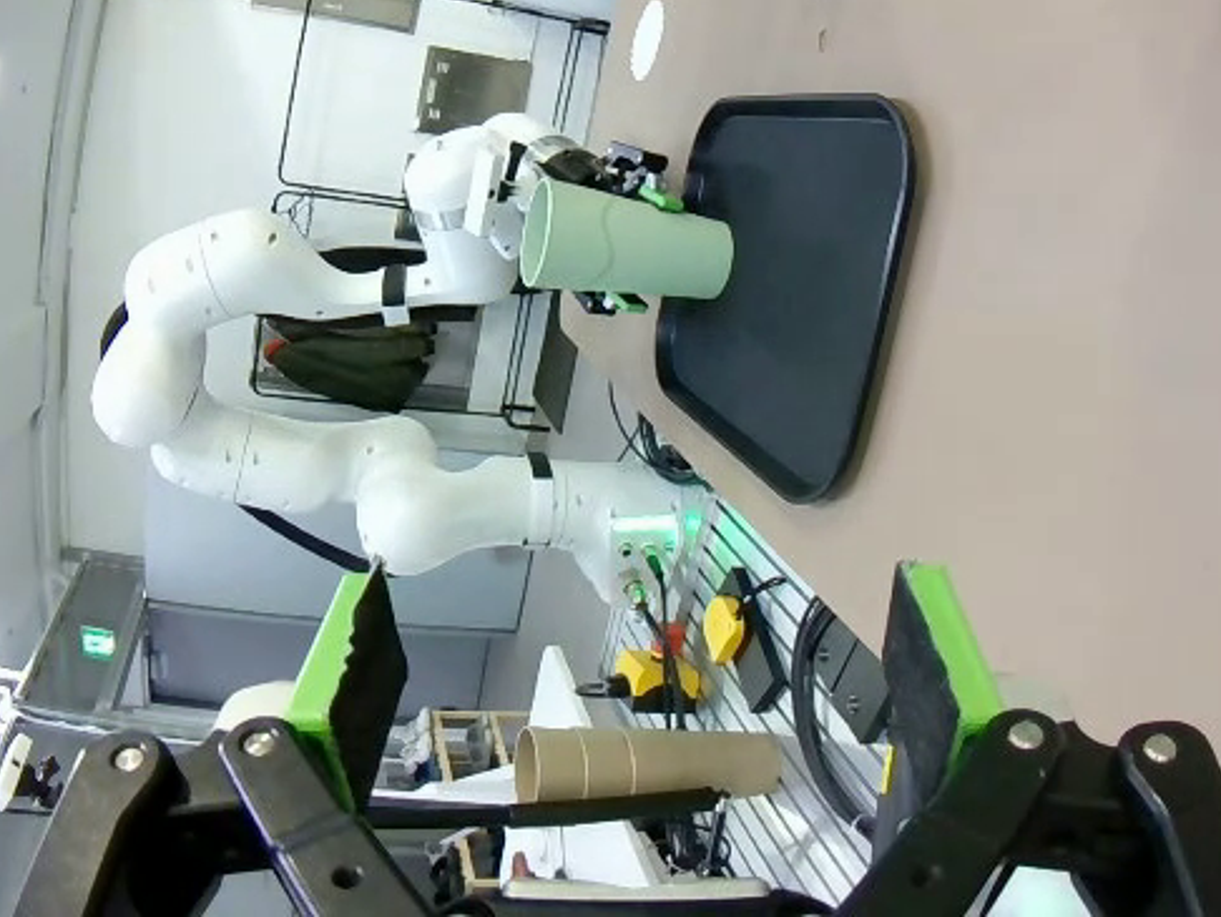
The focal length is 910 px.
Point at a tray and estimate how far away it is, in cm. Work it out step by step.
Location: (770, 365)
Opposite edges: (745, 464), (817, 96)
Apparent size = sqrt((817 - 745)^2 + (464 - 96)^2) = 375 px
Physical size: about 26.6 cm
Depth = focal length * physical size / apparent size = 910 * 26.6 / 375 = 64.5 cm
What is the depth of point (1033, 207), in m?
0.412
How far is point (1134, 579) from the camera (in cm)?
32.6
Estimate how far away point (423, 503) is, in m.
0.962
